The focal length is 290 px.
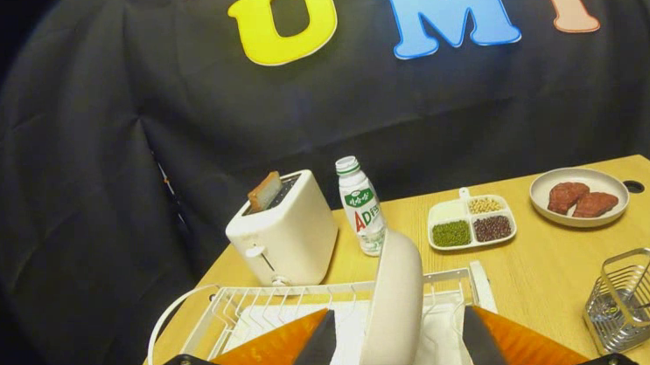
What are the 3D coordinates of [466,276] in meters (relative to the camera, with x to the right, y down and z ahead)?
(0.152, 0.120, 0.272)

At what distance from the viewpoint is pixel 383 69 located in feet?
2.141

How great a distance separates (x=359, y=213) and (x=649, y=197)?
0.564m

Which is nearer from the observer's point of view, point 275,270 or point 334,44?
point 275,270

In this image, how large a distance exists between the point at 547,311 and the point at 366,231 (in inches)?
12.03

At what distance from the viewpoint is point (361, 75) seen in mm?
670

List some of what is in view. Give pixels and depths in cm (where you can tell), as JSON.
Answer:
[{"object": "white toaster", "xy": [283, 229], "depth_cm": 41.2}, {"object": "small drink bottle", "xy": [361, 207], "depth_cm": 44.0}, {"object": "small wire basket", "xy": [624, 303]}, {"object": "white wire dish rack", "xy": [248, 303]}, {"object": "wooden tabletop", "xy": [562, 285], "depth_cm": 24.5}, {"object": "white plate", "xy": [387, 334]}]

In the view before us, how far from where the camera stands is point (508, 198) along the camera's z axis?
0.486 m

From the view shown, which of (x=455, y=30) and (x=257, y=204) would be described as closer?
(x=257, y=204)

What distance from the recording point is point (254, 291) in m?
0.414

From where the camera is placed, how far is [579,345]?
0.157 m

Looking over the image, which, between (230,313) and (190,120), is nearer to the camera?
(230,313)

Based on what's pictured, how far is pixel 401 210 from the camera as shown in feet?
1.977

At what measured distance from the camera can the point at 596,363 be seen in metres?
0.040

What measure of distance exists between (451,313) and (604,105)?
32.29 inches

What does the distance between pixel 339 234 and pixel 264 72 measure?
52.3 centimetres

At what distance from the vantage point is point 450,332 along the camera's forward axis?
10.52 inches

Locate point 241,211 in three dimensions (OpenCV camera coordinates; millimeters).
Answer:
(-146, 54, 477)
